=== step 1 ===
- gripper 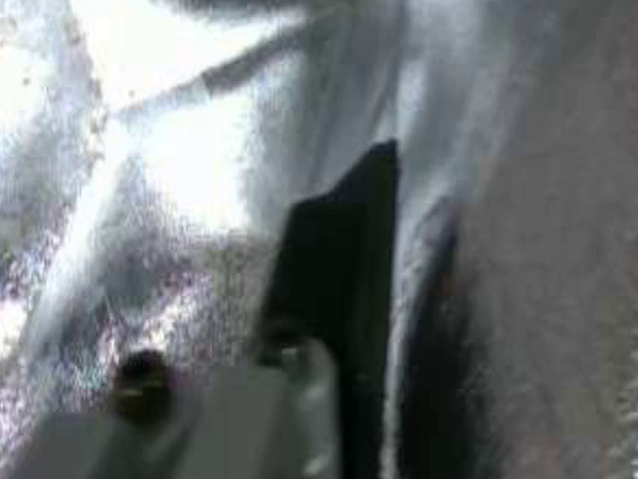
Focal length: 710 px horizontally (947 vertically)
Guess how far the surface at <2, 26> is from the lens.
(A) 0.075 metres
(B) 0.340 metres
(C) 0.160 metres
(B) 0.340 metres
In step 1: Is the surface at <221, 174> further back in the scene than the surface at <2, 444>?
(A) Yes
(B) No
(A) Yes
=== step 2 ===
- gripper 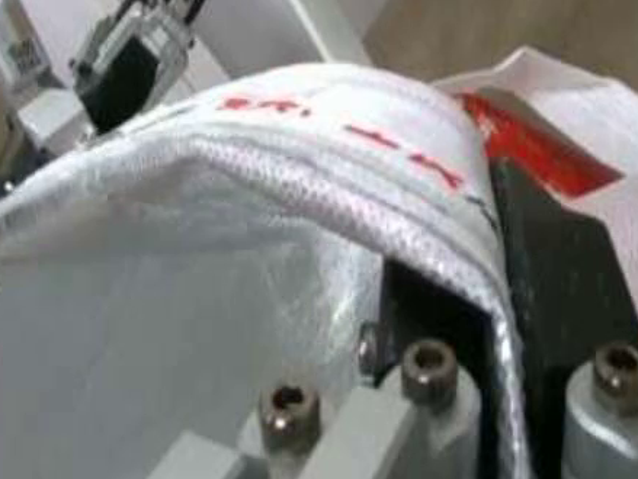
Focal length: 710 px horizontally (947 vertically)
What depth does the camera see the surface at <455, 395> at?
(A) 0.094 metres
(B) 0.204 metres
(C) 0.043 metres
(A) 0.094 metres
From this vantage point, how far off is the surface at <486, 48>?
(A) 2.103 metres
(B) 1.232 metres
(B) 1.232 metres
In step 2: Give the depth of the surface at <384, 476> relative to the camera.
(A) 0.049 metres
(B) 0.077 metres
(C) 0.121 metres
(B) 0.077 metres
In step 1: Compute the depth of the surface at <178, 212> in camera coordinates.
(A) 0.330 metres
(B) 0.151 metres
(A) 0.330 metres
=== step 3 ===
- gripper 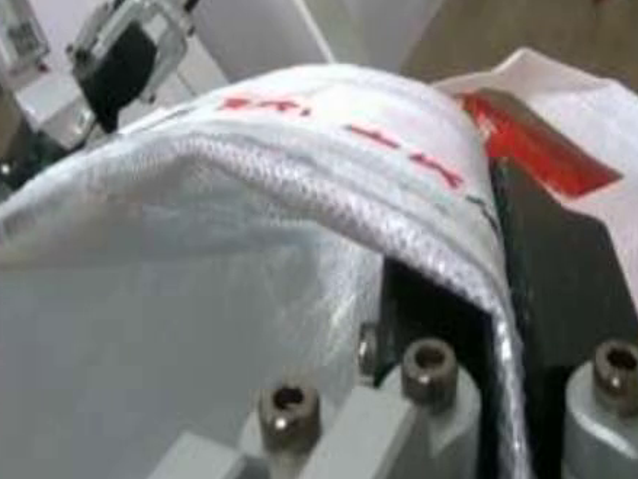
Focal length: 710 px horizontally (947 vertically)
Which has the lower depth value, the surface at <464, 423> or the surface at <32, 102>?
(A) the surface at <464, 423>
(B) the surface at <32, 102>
(A) the surface at <464, 423>
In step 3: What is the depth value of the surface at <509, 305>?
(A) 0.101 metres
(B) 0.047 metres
(A) 0.101 metres
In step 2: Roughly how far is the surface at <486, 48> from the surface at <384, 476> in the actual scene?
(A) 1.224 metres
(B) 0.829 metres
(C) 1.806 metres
(A) 1.224 metres
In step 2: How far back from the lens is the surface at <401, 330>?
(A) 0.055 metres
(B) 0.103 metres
(B) 0.103 metres
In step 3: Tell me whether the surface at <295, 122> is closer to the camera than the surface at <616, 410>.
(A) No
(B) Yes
(A) No
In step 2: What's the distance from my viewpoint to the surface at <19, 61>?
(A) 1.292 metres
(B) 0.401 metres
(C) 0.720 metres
(B) 0.401 metres
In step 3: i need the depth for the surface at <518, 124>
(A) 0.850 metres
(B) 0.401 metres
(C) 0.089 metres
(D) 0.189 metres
(D) 0.189 metres
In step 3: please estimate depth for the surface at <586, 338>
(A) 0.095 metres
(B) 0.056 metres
(A) 0.095 metres
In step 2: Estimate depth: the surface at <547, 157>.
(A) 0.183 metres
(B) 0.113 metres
(A) 0.183 metres
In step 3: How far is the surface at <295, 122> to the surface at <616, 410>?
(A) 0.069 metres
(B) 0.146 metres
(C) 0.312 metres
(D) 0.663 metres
(A) 0.069 metres
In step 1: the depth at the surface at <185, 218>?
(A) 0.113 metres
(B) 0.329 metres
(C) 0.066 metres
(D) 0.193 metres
(B) 0.329 metres
